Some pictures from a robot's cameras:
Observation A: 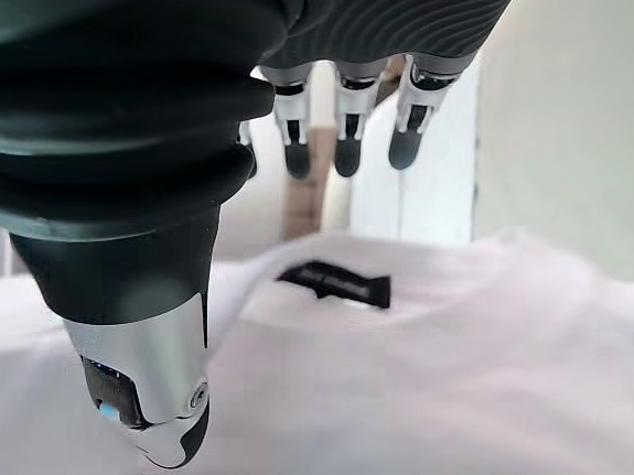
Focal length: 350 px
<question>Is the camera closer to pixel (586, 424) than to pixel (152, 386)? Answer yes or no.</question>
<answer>No.</answer>
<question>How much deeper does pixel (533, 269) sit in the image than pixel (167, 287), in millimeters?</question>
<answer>144 millimetres.</answer>
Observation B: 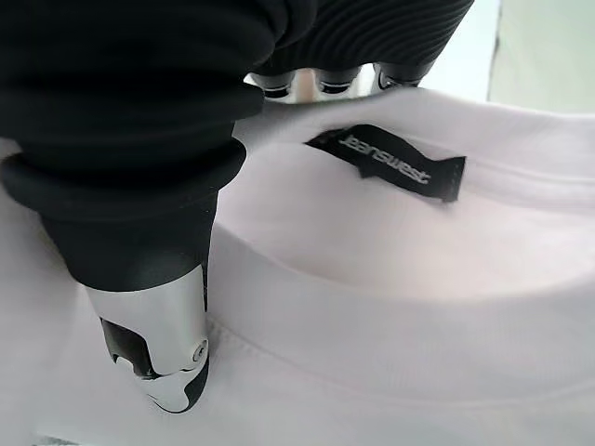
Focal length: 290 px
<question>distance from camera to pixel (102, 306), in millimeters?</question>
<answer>Roughly 80 millimetres.</answer>
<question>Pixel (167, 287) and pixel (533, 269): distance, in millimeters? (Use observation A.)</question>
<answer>approx 202 millimetres</answer>
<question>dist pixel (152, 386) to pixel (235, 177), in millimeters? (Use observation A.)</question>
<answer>My estimate is 41 millimetres.</answer>
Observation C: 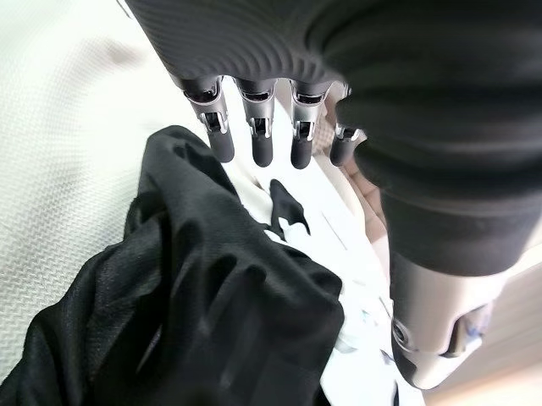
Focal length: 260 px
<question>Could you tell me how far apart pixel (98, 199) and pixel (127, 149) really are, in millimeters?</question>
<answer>Somewhere around 73 millimetres.</answer>
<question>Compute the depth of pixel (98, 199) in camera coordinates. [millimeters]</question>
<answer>Pixel (98, 199) sits about 205 millimetres away.</answer>
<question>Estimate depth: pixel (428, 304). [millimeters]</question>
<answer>Somewhere near 69 millimetres.</answer>
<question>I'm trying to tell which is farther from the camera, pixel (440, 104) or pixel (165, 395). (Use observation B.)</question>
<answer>Pixel (440, 104).</answer>
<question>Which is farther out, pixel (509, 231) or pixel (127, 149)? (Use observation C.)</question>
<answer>Pixel (127, 149) lies farther out.</answer>
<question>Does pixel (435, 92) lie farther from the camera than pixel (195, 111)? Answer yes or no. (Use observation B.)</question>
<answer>Yes.</answer>
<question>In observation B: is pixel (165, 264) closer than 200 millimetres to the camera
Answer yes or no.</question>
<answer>Yes.</answer>
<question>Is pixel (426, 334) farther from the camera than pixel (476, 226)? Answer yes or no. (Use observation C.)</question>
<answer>Yes.</answer>
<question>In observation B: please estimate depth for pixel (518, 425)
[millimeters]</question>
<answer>I'd estimate 121 millimetres.</answer>
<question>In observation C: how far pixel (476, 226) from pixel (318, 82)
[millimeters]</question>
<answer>Straight line: 63 millimetres.</answer>
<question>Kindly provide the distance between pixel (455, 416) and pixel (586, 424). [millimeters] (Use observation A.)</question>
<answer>Somewhere around 46 millimetres.</answer>
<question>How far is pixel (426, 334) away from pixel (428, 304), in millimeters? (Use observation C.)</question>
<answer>Estimated: 12 millimetres.</answer>
